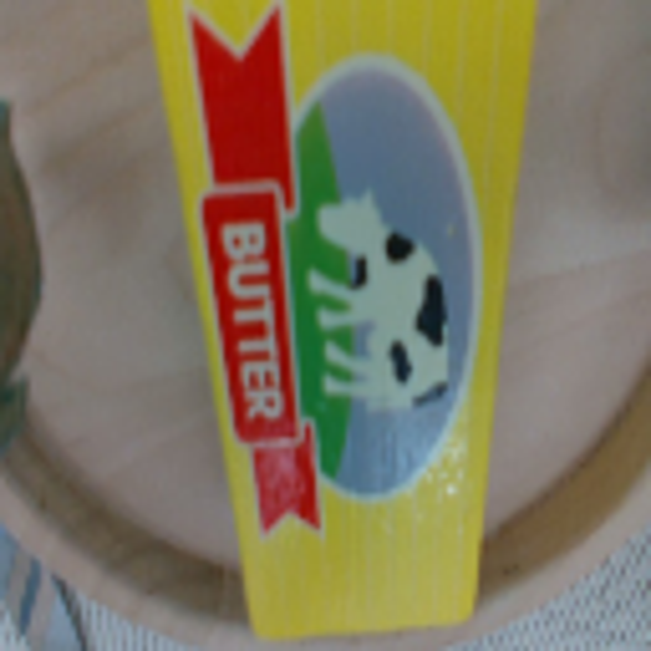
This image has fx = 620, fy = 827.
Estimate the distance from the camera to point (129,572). 11.6 cm
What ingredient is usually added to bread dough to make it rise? Yeast
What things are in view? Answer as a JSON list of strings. ["yellow butter box", "round wooden plate", "greenish-brown object at the left edge", "white woven surface", "blue-grey striped item in the bottom left corner"]
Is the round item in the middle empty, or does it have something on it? It has something on it
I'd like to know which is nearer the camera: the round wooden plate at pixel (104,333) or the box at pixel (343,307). The box
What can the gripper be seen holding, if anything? Nothing that can be seen
